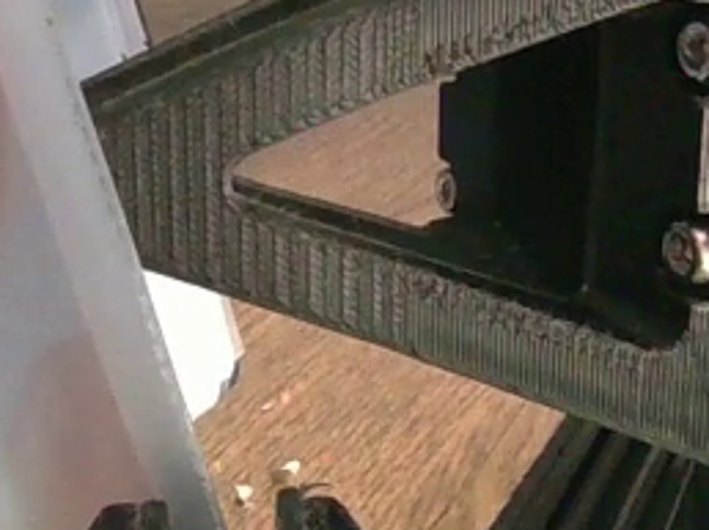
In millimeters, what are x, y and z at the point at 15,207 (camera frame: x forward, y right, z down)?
(99, -32, -5)

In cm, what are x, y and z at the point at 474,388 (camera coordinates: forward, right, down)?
(29.9, 3.1, 3.3)

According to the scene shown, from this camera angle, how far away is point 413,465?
0.264 m

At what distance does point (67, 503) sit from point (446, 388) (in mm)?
184

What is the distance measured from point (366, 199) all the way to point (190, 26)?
0.071 meters

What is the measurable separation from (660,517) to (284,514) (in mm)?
320

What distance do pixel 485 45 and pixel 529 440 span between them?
236 mm

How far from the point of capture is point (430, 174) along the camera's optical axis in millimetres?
300

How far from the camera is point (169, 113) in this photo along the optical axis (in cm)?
10.5

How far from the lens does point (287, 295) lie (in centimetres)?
11.0

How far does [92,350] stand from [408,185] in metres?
0.194

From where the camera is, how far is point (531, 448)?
32.8 centimetres

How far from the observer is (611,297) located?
0.124 meters

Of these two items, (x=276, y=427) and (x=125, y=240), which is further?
(x=276, y=427)

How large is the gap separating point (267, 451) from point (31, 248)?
12.1 centimetres

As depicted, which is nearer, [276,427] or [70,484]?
[70,484]

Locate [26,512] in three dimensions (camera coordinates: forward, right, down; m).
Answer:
(0.116, -0.036, 0.027)

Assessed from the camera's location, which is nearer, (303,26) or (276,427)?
(303,26)

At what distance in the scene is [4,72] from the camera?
9.2cm

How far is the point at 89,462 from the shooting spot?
0.104 m

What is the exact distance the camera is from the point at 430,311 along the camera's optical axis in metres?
0.113
